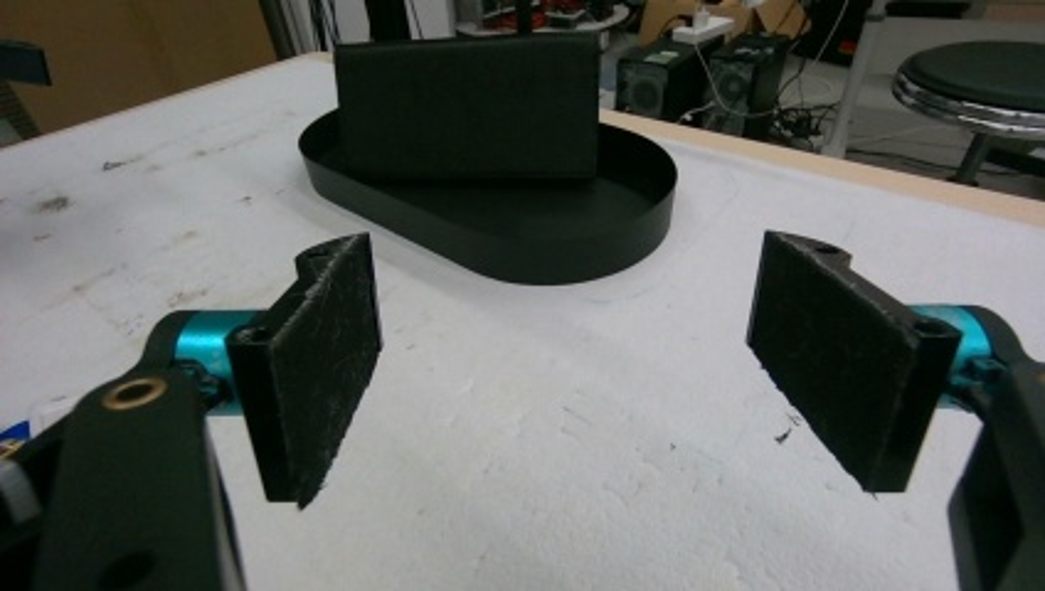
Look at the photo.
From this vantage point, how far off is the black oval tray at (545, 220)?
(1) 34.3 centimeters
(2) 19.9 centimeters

1

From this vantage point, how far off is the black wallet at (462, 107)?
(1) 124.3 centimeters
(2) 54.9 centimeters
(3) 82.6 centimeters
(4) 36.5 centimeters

4

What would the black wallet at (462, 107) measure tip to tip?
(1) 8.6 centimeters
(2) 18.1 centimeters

2

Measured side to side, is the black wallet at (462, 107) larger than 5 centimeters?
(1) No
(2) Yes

2

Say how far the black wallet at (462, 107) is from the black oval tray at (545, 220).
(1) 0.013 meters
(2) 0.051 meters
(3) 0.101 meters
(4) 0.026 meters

3

